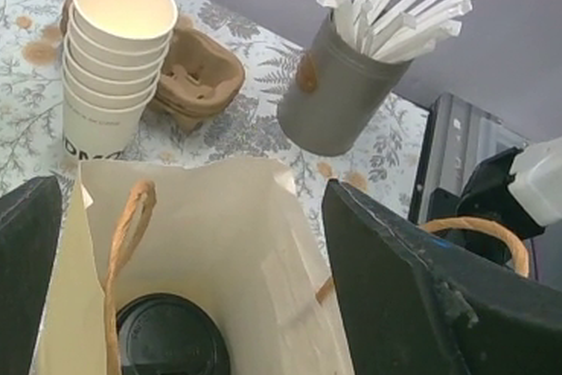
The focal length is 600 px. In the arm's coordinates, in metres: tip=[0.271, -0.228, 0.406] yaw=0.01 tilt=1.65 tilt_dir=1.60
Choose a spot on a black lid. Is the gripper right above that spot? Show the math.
Black lid: at (172, 346)
Where the gripper would land: below the image
Offset right in the image ≈ 0.051 m
Offset up in the image ≈ 0.067 m
Image right, in the arm's axes = (cos(yaw), sin(yaw)) = (cos(0.01), sin(0.01)) = (1.000, 0.010)
Image up, in the arm's axes = (-sin(yaw), cos(yaw)) = (-0.010, 1.000)
Move = offset right · image right + offset up · image up = 0.051 · (1.000, 0.010) + 0.067 · (-0.010, 1.000) = (0.050, 0.068) m
Goal = tip + move = (0.271, -0.228) + (0.050, 0.068) = (0.321, -0.160) m
Length of the move = √(0.050² + 0.068²) = 0.084 m
Lined up (within 0.02 m)? 0.084 ≥ 0.02, so no
